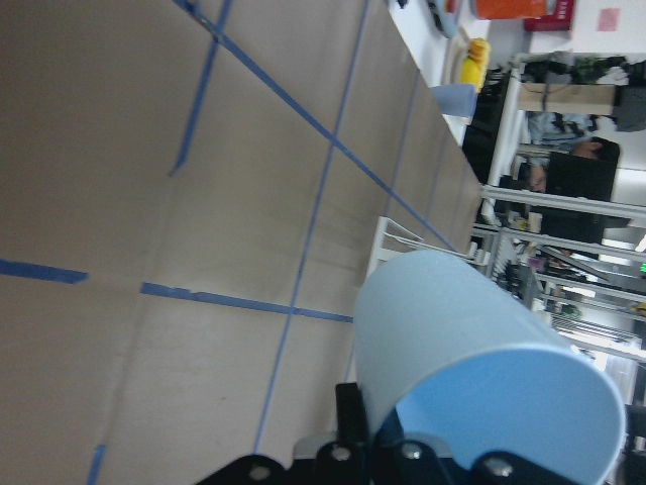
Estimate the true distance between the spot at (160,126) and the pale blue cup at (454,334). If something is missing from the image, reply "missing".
33.7 cm
